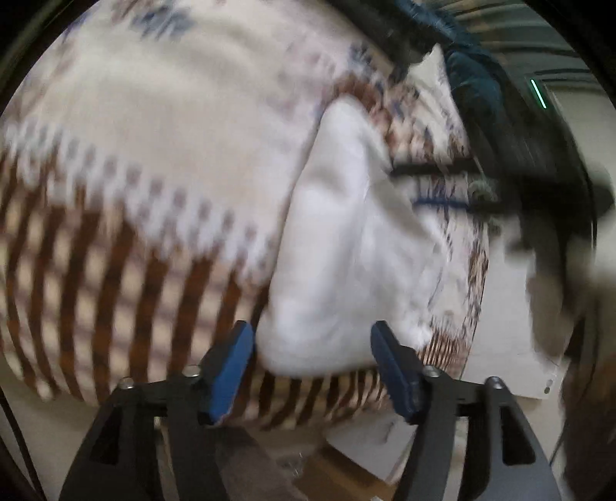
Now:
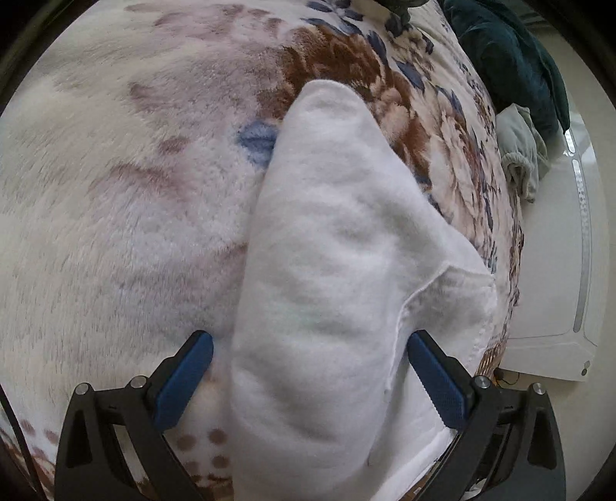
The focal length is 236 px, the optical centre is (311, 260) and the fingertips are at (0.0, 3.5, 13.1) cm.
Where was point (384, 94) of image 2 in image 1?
[379, 112]
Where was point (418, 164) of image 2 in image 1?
[389, 154]
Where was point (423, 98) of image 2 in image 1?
[402, 122]
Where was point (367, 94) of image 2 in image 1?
[369, 109]
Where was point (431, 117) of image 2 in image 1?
[405, 134]
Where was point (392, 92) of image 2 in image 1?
[383, 113]
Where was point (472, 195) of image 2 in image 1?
[428, 190]
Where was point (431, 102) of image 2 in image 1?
[407, 125]
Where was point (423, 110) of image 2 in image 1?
[400, 129]
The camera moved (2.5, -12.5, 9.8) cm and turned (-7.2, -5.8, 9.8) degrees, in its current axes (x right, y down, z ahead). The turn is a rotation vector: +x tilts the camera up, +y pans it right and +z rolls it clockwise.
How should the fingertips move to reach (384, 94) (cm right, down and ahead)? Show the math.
Same point in image 1: (379, 112)
Lens distortion: too large to triangulate
Depth ≈ 13.3 cm
Right of the camera ≈ 5.3 cm
Down from the camera ≈ -12.0 cm
From the fingertips = (right, down, depth) - fingertips = (5.3, -12.0, 13.3) - (0.0, 3.5, 13.1) = (5.3, -15.5, 0.2) cm
Between the fingers? no
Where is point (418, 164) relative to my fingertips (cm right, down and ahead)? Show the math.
Same point in image 1: (389, 154)
Lens distortion: too large to triangulate
Depth ≈ 15.0 cm
Right of the camera ≈ 7.9 cm
Down from the camera ≈ -7.0 cm
From the fingertips = (right, down, depth) - fingertips = (7.9, -7.0, 15.0) - (0.0, 3.5, 13.1) = (7.9, -10.5, 1.9) cm
Between the fingers? no
